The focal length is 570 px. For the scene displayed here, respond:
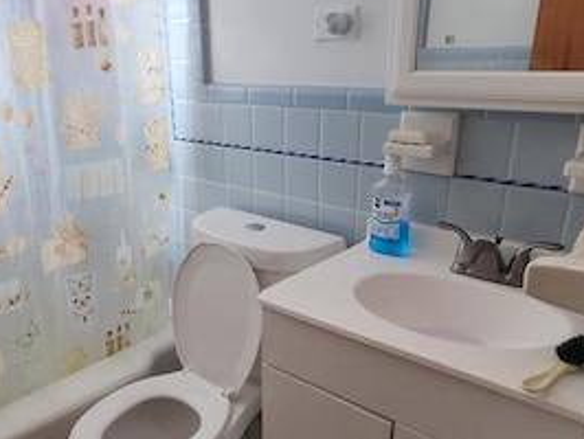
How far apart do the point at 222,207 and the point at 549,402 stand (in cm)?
111

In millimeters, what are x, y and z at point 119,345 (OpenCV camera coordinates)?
(-565, 412, 1731)

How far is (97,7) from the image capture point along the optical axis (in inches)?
58.2

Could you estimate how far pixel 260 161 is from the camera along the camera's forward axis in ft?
5.37

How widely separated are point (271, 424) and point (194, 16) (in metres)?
1.14

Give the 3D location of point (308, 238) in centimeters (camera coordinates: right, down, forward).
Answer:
(3, 6, 146)

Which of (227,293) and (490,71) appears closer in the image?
(490,71)

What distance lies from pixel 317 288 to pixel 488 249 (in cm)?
35

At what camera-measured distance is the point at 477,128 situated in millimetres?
1269

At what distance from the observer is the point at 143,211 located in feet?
5.62

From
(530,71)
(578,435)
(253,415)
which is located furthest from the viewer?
(253,415)

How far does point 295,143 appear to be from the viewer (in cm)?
155

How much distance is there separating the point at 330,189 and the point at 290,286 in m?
0.42

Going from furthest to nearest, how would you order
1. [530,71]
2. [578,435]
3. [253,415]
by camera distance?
[253,415] > [530,71] > [578,435]

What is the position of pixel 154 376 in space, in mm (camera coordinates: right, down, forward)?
(-422, 479, 1626)

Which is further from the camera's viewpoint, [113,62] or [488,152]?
[113,62]

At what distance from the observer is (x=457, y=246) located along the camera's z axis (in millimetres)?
1307

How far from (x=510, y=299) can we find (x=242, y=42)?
3.12 ft

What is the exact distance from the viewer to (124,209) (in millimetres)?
1645

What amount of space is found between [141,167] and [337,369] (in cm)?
93

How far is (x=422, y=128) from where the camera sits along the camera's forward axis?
4.29 ft

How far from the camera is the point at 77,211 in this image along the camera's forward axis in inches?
60.1

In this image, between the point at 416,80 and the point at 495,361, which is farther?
the point at 416,80
